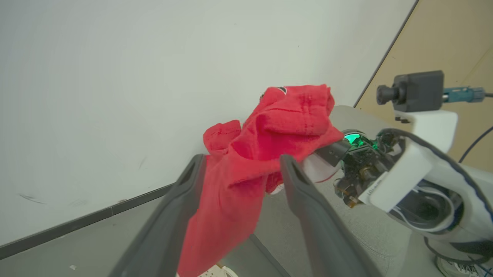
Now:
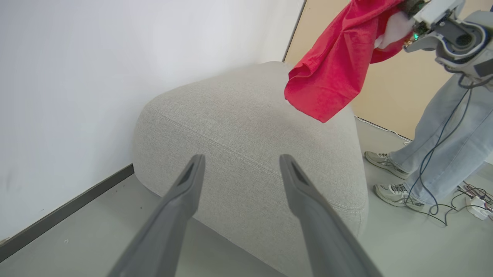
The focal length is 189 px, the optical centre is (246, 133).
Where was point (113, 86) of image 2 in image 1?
[207, 117]
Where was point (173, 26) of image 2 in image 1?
[255, 79]
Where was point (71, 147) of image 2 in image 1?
[172, 153]
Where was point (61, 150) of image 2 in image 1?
[166, 154]
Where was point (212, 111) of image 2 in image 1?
hidden
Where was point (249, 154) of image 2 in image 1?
hidden
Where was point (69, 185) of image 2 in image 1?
[162, 178]
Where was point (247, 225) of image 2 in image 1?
[282, 245]
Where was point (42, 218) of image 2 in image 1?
[140, 197]
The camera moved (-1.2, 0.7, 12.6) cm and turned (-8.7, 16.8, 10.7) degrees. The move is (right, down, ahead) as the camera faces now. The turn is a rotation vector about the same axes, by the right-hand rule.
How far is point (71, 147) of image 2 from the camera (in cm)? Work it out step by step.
Same point in image 1: (172, 153)
Lens distortion: too large to triangulate
Estimated depth ≈ 40.8 cm
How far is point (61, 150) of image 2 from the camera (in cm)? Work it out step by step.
Same point in image 1: (166, 154)
Lens distortion: too large to triangulate
Estimated depth ≈ 39.1 cm
